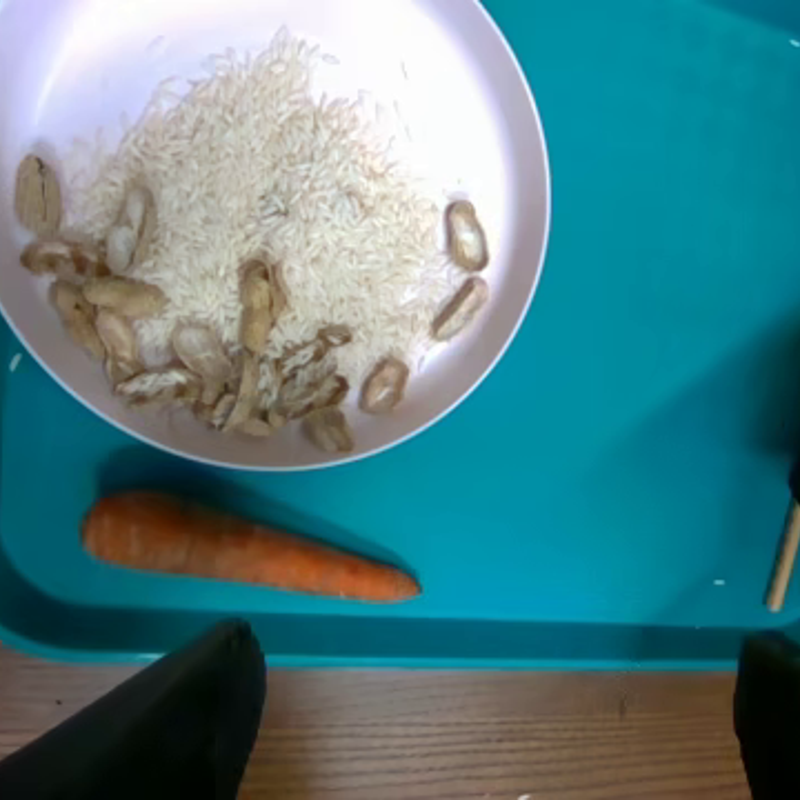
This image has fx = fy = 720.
1. Which side of the carrot is its near side to the gripper, left or right, as the camera sees it?
right
2. If this image were displayed mirrored, would the part of the bowl @ [72, 56] show up on the left or right half?
right
3. Suppose the picture is rotated 360 degrees. Which side of the gripper would the carrot then be on, left or right?
left
